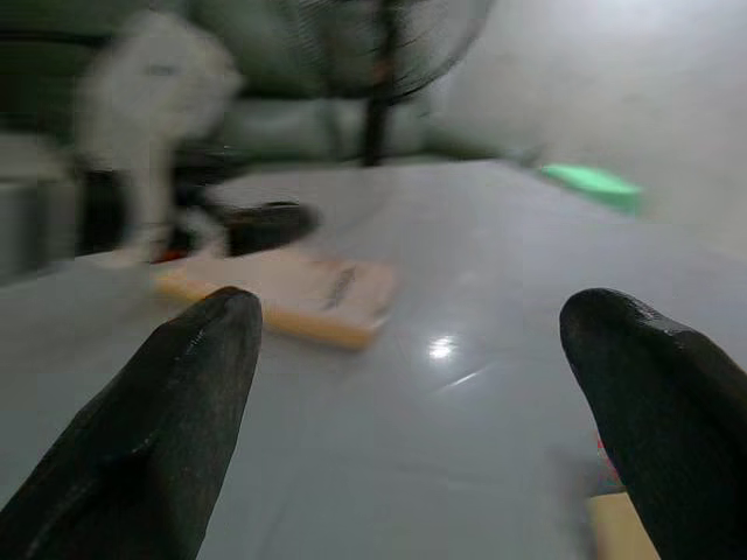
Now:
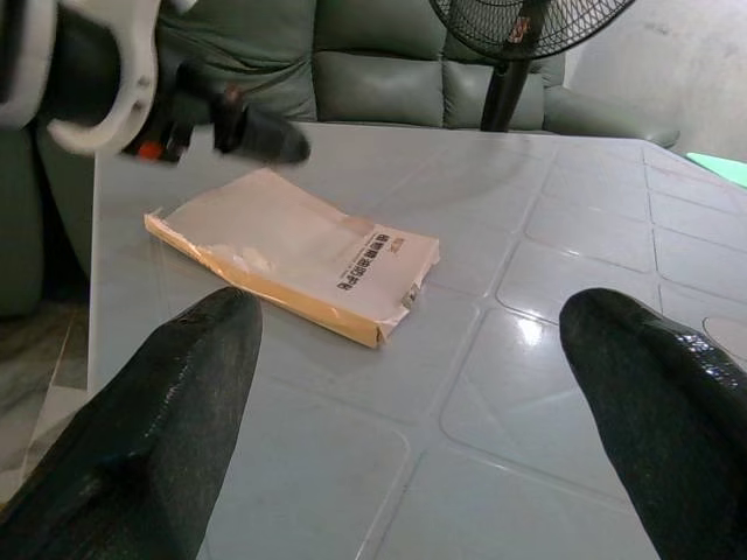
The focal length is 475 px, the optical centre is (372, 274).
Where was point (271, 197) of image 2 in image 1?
hidden
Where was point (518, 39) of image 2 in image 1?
[379, 82]
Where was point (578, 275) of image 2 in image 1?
[437, 290]
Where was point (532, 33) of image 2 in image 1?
[389, 76]
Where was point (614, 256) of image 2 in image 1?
[468, 268]
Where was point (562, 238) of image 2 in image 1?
[423, 259]
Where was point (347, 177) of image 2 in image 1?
hidden
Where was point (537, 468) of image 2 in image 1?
[397, 459]
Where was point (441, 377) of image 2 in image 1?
[314, 398]
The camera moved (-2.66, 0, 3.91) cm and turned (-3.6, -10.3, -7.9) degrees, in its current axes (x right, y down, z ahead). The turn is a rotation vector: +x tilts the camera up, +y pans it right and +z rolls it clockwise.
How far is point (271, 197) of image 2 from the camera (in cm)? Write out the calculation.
In image 1: hidden, so can't triangulate
Depth by eye ~ 34.7 cm
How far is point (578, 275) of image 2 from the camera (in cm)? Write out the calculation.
In image 1: (437, 290)
Lens distortion: small
Without the rotation = (437, 290) rotated by (3.6, 10.3, 7.9) degrees = (526, 275)
Shift in x = 526 - 578 = -52 px
Pixels from centre = 526 - 372 = 154 px
Depth = (focal length * move right - pixels from centre * move ahead) / shift = (475 * (-2.66) - 154 * 3.91) / (-52) = (-1263.5 - 602.14) / (-52) = -1865.64 / (-52) = 35.9 cm
